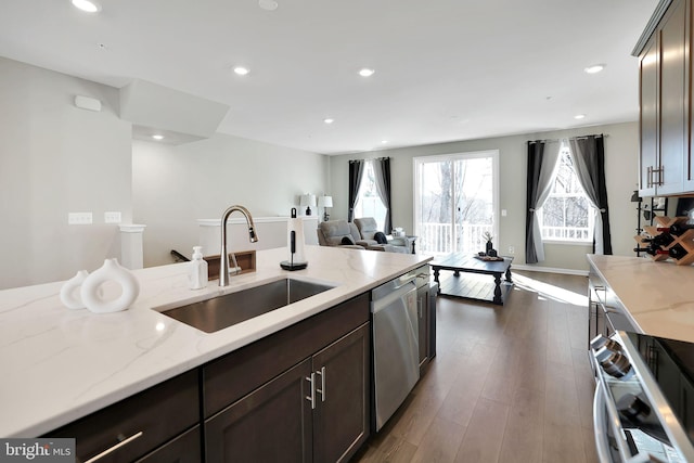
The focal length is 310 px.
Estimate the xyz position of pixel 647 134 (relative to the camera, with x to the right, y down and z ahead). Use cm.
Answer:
(203, -65, 207)

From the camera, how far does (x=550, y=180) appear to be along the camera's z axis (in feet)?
18.8

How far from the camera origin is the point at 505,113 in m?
4.63

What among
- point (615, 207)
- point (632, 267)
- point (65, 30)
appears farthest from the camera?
point (615, 207)

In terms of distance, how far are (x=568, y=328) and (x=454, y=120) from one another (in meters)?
3.39

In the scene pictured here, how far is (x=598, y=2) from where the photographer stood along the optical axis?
2160 mm

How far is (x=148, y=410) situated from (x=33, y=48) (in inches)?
149

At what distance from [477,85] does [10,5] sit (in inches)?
164

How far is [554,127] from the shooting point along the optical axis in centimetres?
546

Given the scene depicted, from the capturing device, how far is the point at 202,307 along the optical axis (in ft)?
4.47

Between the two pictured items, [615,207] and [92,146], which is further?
[615,207]

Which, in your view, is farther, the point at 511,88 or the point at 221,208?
the point at 221,208

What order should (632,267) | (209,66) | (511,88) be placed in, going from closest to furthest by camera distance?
(632,267) → (209,66) → (511,88)

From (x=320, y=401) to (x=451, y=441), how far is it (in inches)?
37.5

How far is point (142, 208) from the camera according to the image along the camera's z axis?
15.9ft

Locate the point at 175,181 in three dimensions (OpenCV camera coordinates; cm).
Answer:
(-292, -85, 521)

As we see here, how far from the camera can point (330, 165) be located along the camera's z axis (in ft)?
28.0

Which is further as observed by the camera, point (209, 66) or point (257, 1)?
point (209, 66)

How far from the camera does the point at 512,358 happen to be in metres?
2.61

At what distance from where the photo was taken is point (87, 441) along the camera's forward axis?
2.04 ft

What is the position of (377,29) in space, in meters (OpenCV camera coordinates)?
(0.25, -1.62, 2.47)

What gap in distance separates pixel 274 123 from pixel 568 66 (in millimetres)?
4021

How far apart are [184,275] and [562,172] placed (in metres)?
6.53
